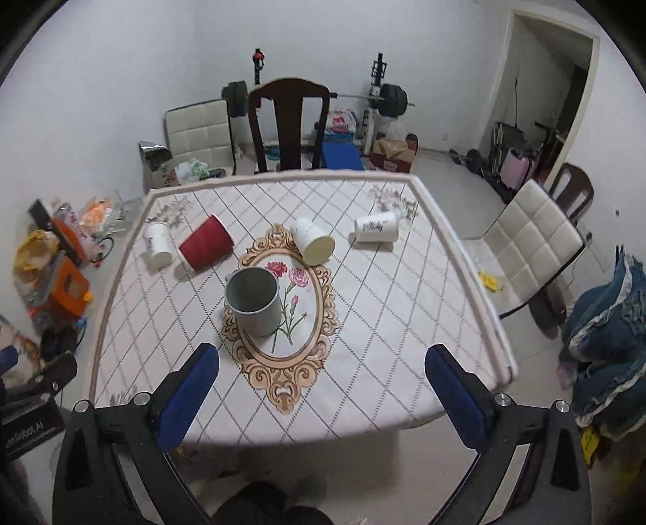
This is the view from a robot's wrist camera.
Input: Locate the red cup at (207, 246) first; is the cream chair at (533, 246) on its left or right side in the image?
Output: right
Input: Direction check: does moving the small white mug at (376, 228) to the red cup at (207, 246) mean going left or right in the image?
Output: left
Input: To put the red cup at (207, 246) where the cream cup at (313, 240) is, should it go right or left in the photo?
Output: right
